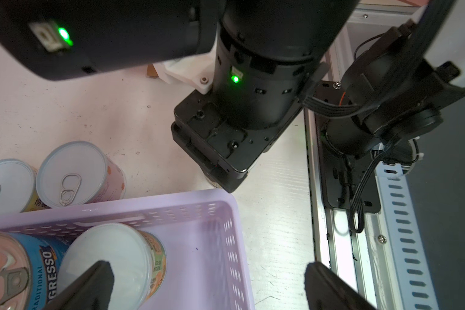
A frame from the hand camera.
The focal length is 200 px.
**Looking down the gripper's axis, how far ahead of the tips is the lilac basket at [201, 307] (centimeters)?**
About 7.2 cm along the axis.

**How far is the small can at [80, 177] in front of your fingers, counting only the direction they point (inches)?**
5.0 in in the pointing direction.

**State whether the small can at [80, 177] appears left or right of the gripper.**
The answer is left.

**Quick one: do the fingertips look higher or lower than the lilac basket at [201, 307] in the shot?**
The fingertips are higher in the shot.

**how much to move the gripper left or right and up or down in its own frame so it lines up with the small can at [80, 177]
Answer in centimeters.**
It's 13.9 cm left and 3.0 cm down in the gripper's frame.

